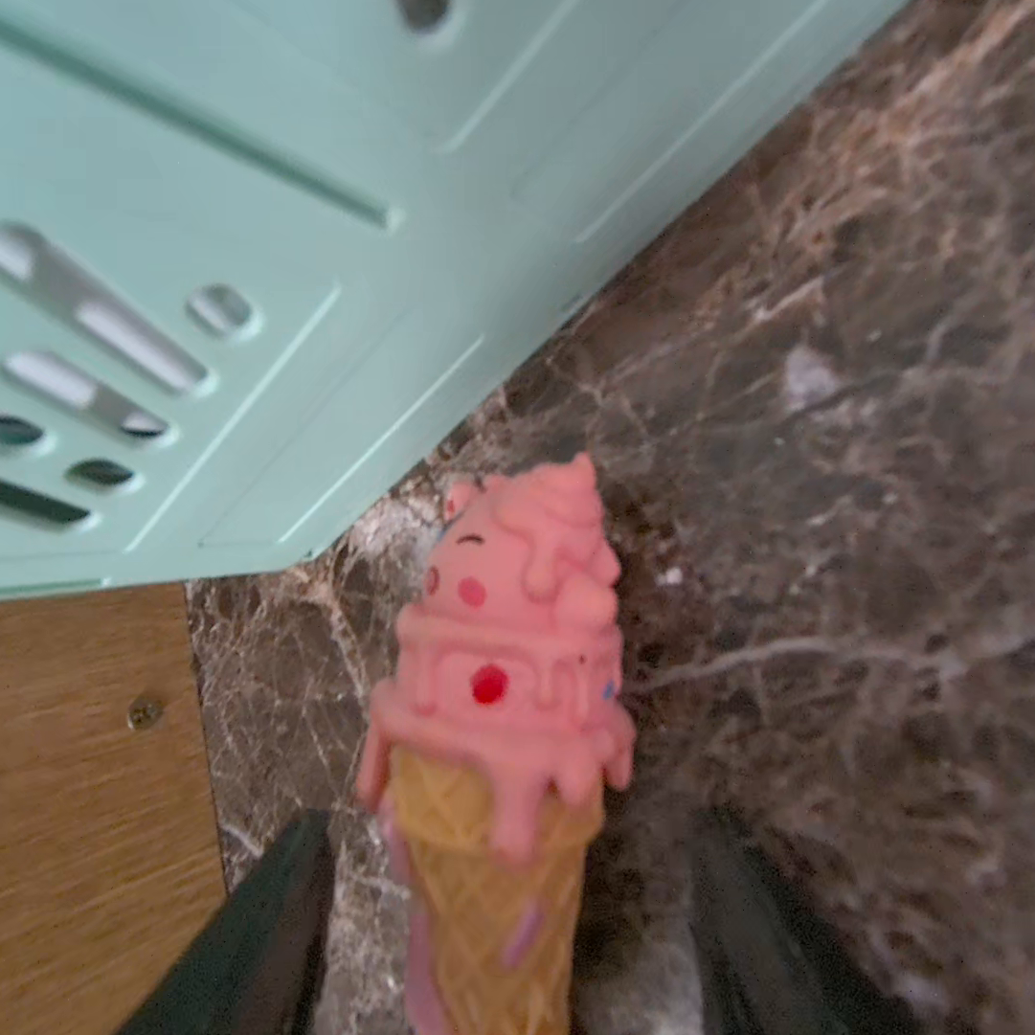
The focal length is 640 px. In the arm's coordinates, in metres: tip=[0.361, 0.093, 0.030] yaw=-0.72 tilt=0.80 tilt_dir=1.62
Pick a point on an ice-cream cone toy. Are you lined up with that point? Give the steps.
Ice-cream cone toy: at (489, 702)
Where the gripper would land if it went straight down: (512, 847)
Offset right in the picture: about 0.007 m, after correcting for the viewing angle (in raw pixels, the point is left of the landing spot)
Offset up in the picture: about 0.024 m
Picture right, in the arm's axes = (cos(yaw), sin(yaw)) = (cos(-0.72), sin(-0.72)) = (0.752, -0.659)
Picture up, in the arm's axes = (-sin(yaw), cos(yaw)) = (0.659, 0.752)
Move = offset right * picture right + offset up * picture up = 0.007 * (0.752, -0.659) + 0.024 * (0.659, 0.752) = (0.021, 0.013) m
Target = tip + move = (0.361, 0.093) + (0.021, 0.013) = (0.382, 0.106) m
Distance to move = sqrt(0.021^2 + 0.013^2) = 0.025 m
Lined up (within 0.02 m)? 0.025 >= 0.02, so no
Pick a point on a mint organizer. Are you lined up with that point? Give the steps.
Mint organizer: at (41, 253)
Where the gripper would land if it went straight down: (512, 847)
Offset right in the picture: about -0.010 m
Offset up in the picture: about 0.066 m
Picture right, in the arm's axes = (cos(yaw), sin(yaw)) = (cos(-0.72), sin(-0.72)) = (0.752, -0.659)
Picture up, in the arm's axes = (-sin(yaw), cos(yaw)) = (0.659, 0.752)
Move = offset right * picture right + offset up * picture up = -0.010 * (0.752, -0.659) + 0.066 * (0.659, 0.752) = (0.036, 0.056) m
Target = tip + move = (0.361, 0.093) + (0.036, 0.056) = (0.397, 0.149) m
Distance to move = sqrt(0.036^2 + 0.056^2) = 0.067 m
Lined up (within 0.02 m)? 0.067 >= 0.02, so no
